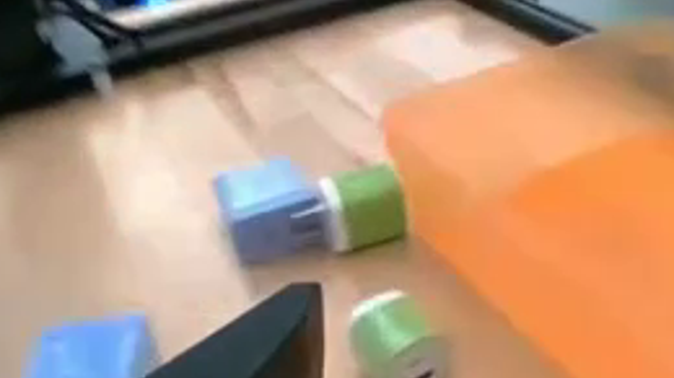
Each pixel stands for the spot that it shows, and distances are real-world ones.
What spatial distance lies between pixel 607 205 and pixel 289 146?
21.2 cm

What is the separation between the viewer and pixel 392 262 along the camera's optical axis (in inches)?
16.40

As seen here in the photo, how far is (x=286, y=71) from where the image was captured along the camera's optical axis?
65.9 cm

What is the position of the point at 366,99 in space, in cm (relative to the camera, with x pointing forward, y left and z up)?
(59.2, -2.3, 6.3)

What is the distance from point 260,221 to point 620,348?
204 millimetres

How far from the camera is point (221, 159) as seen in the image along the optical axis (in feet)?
1.80

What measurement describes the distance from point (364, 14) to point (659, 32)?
322mm

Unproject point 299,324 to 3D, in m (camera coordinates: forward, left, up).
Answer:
(0.092, 0.004, -0.015)

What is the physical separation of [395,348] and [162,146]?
0.30 metres

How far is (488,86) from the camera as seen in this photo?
44.0 centimetres

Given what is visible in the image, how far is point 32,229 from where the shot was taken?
0.51m

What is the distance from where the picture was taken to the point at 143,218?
19.59 inches

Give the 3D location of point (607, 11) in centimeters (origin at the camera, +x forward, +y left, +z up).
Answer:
(296.3, -98.8, 64.6)

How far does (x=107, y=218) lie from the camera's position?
1.656 feet

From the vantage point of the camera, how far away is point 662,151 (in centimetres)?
46.2

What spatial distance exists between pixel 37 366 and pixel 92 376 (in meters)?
0.03

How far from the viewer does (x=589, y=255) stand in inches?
15.48
